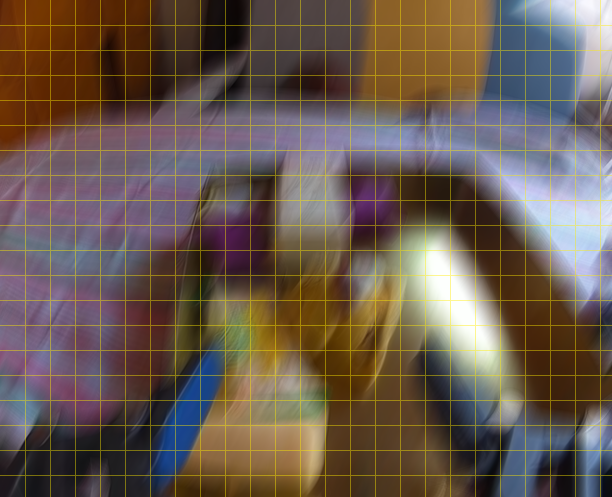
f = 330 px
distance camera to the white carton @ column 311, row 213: 242 mm
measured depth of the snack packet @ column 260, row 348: 194 mm
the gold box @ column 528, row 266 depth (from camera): 242 mm
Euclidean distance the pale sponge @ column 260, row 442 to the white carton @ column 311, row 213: 162 mm
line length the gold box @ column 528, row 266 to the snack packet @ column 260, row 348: 232 mm
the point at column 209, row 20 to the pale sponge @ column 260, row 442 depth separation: 802 mm
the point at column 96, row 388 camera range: 191 mm
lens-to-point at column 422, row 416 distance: 187 mm
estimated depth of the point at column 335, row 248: 243 mm
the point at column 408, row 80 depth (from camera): 881 mm
